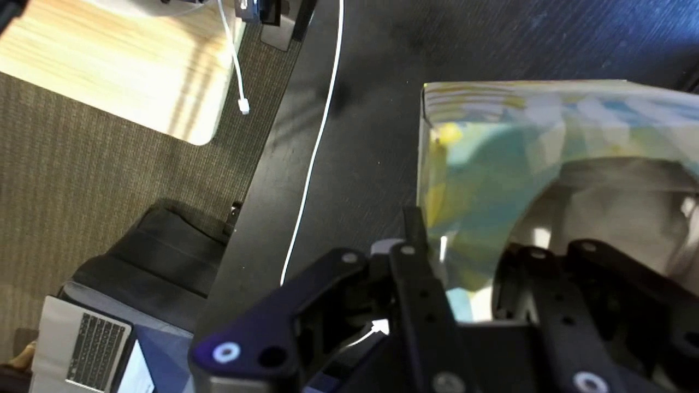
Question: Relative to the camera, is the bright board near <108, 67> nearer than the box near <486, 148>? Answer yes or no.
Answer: No

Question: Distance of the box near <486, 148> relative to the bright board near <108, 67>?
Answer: 0.457 m

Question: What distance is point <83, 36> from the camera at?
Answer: 0.423 m

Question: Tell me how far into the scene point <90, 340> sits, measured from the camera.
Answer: 1.075 m

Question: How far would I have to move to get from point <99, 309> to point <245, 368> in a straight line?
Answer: 1.175 m

